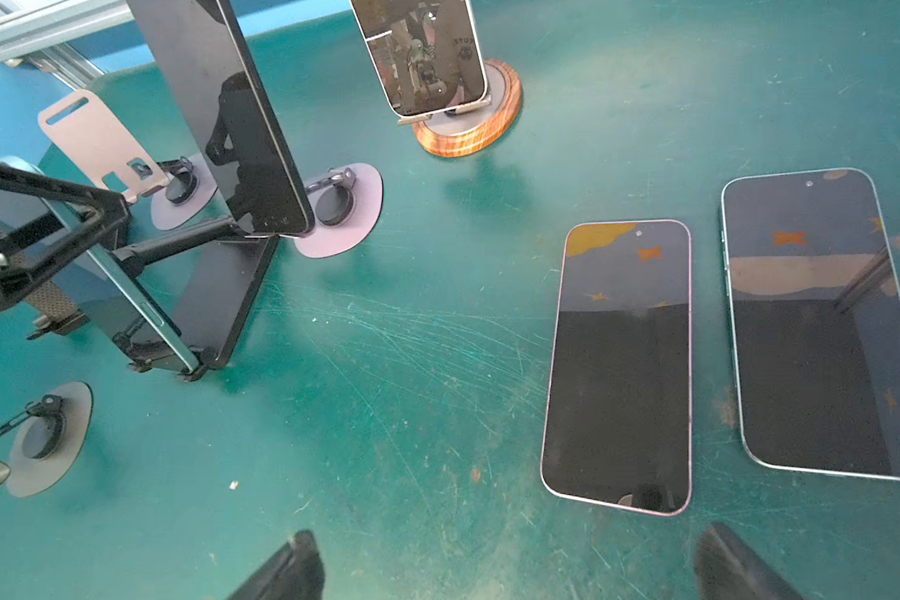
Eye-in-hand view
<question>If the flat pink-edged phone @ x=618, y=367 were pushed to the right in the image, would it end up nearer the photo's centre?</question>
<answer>No</answer>
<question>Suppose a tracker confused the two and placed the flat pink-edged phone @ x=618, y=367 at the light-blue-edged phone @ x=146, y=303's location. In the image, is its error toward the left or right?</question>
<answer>Left</answer>
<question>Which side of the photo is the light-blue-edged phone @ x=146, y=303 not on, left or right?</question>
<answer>Right</answer>
